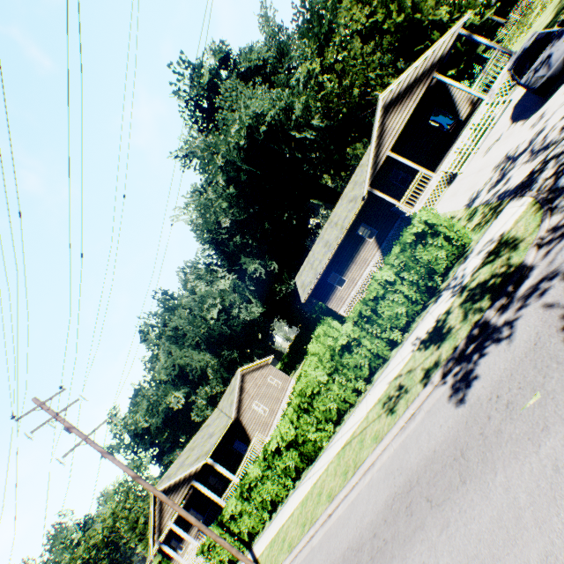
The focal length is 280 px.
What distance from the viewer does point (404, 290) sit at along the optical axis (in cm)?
1040

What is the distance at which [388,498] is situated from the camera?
6.38 metres

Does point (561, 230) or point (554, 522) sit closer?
point (554, 522)

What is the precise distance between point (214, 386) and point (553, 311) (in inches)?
2560

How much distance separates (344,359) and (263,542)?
9.14 metres

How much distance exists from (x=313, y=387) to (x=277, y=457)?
407 centimetres

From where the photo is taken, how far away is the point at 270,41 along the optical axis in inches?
1784

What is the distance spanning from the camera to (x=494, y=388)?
17.3 ft

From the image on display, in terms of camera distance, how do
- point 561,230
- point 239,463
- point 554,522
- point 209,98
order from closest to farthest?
point 554,522 → point 561,230 → point 239,463 → point 209,98

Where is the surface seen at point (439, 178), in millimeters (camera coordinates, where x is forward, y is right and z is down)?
(18422, 10276, -6764)

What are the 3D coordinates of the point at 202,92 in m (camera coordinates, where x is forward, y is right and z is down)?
(44.53, -12.59, -29.99)

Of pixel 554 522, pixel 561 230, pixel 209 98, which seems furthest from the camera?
pixel 209 98

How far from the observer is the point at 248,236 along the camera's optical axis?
127 feet

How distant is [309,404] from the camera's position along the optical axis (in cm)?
1248

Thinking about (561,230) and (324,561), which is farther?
(324,561)

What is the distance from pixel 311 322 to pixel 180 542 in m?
30.1

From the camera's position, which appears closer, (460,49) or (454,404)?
(454,404)

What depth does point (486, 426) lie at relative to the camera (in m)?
4.95

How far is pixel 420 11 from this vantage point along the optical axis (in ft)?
115

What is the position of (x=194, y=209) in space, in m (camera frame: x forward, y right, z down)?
(47.25, -14.69, -12.18)

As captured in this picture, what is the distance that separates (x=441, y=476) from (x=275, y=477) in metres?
10.2

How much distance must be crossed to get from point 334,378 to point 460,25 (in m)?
21.1

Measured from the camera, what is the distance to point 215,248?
39469 millimetres
